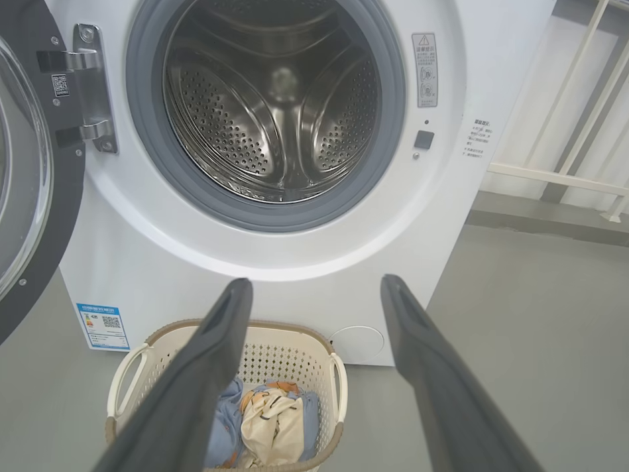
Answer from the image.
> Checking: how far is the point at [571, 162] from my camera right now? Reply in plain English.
Its depth is about 1.279 meters.
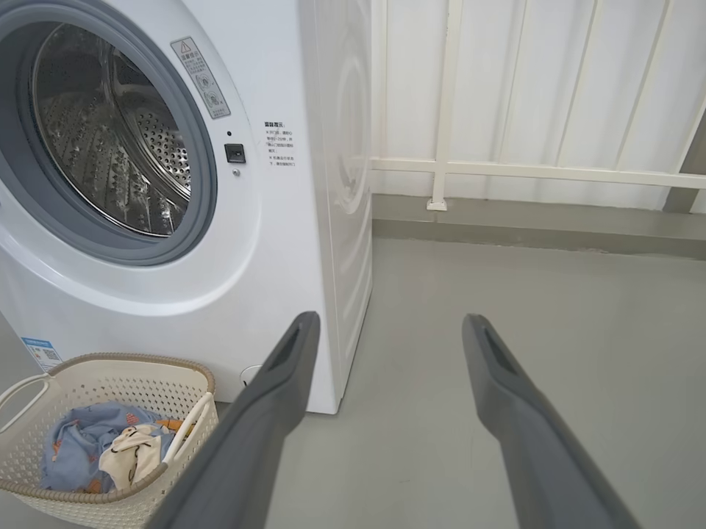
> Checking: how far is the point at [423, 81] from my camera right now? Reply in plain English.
Its depth is about 1.046 meters.
